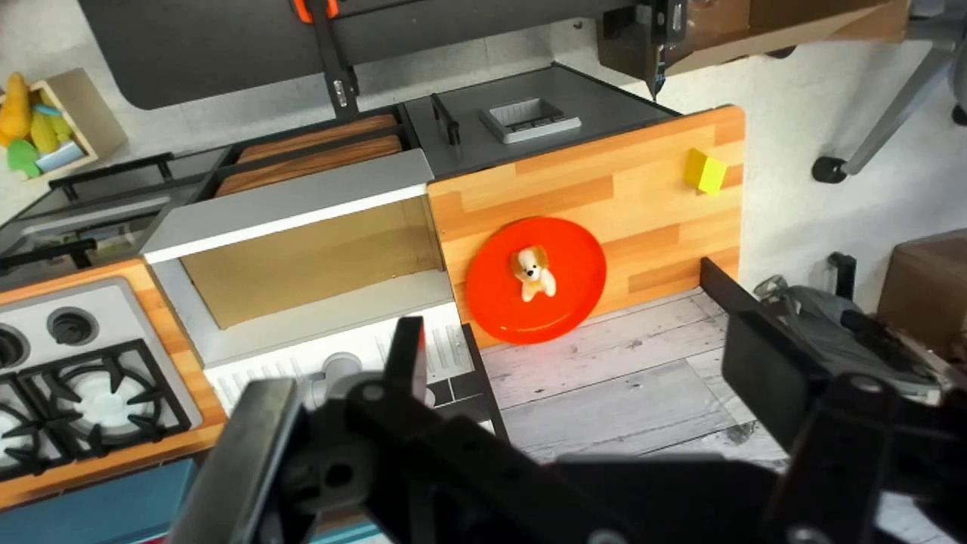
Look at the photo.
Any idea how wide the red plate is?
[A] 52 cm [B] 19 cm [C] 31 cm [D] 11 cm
B
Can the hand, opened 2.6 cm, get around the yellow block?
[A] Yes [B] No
B
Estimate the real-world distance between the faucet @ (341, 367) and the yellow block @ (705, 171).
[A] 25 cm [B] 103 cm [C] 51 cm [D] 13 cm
C
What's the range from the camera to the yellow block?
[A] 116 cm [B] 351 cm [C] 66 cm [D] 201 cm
C
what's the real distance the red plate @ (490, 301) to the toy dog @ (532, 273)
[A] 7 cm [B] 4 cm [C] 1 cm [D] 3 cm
A
